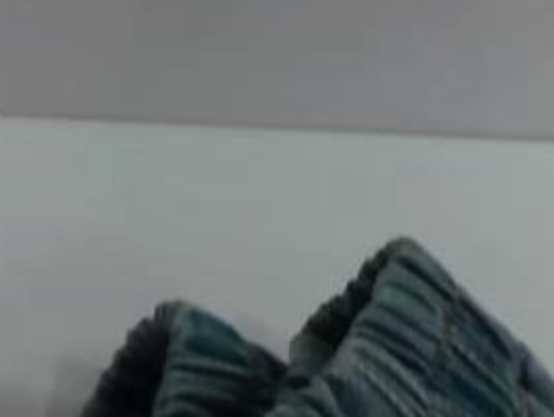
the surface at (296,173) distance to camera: 41.7 centimetres
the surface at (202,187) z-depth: 38.5 centimetres
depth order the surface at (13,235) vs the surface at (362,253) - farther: The surface at (362,253)
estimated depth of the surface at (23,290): 31.1 centimetres
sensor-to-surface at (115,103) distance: 38.1 centimetres
